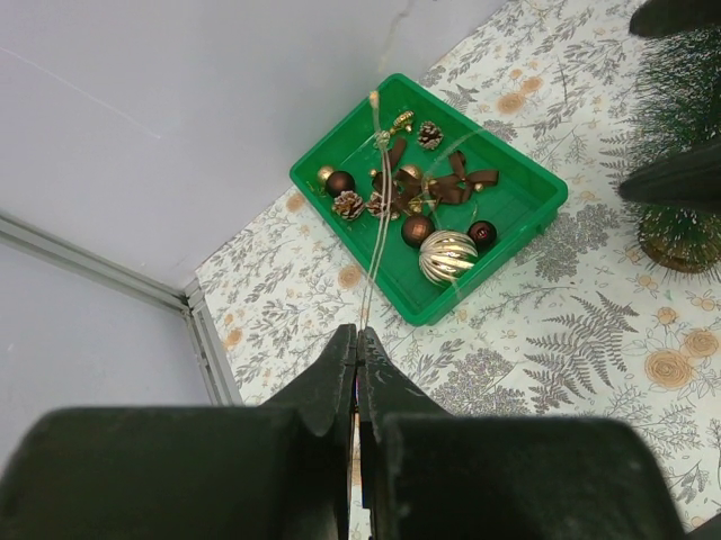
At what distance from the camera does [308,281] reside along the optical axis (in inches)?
27.63

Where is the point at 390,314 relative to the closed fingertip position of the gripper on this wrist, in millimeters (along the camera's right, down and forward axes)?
(41, 37, 463)

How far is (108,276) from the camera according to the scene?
714mm

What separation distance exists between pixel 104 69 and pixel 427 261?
464 millimetres

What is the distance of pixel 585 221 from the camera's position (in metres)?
0.542

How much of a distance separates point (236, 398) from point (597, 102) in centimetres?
67.7

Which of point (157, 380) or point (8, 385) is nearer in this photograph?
point (8, 385)

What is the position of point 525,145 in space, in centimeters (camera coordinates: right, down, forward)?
(23.3, -18.3, 62.2)

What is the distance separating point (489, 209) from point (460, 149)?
0.117 metres

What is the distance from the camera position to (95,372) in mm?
576

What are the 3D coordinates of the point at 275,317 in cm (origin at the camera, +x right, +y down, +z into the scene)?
(-13.8, 7.0, 70.2)

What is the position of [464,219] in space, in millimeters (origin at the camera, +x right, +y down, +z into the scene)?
(143, -76, 614)

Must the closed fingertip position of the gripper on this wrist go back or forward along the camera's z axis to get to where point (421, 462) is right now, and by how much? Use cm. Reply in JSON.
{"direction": "back", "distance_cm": 11.8}

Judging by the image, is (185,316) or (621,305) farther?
(185,316)

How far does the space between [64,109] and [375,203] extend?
1.380ft

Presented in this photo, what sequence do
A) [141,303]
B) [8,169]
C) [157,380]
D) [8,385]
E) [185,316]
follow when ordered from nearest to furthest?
[8,385] < [8,169] < [157,380] < [141,303] < [185,316]

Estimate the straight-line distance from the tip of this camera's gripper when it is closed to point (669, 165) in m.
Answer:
0.130

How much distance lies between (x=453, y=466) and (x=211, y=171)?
742 mm

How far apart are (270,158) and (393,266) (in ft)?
0.954

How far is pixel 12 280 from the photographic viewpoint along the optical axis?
0.563 m

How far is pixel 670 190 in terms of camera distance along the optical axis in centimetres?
16.4

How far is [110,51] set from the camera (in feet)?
1.725

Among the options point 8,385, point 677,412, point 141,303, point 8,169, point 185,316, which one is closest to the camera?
point 677,412

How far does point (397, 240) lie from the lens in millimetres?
654

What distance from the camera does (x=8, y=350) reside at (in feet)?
1.623

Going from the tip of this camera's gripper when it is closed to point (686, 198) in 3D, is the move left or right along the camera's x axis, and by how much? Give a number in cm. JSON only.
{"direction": "right", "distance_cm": 12.5}

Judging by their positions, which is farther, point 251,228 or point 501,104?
point 251,228
